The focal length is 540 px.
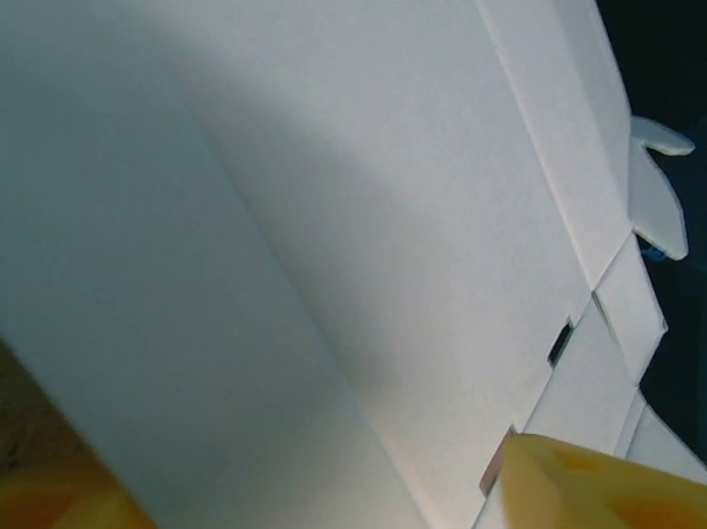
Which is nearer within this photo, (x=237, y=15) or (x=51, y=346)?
(x=51, y=346)

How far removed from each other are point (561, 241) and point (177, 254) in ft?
0.414

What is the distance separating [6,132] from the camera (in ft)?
0.202

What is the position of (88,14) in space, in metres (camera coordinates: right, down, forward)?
(-0.036, -0.034, 0.071)

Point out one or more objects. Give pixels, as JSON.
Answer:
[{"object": "sheet", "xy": [310, 208]}]

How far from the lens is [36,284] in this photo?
0.063 meters

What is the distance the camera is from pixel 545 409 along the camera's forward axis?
148mm

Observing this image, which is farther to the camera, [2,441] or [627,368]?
[627,368]

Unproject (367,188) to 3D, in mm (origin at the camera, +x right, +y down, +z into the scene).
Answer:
(3, -16, 110)

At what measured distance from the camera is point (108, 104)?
0.231ft

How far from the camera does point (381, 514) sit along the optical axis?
0.335 ft

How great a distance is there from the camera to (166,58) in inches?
3.15

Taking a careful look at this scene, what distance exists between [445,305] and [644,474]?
0.057 metres

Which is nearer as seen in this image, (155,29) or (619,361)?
(155,29)

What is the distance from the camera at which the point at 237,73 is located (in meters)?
0.090

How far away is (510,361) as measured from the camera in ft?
0.456
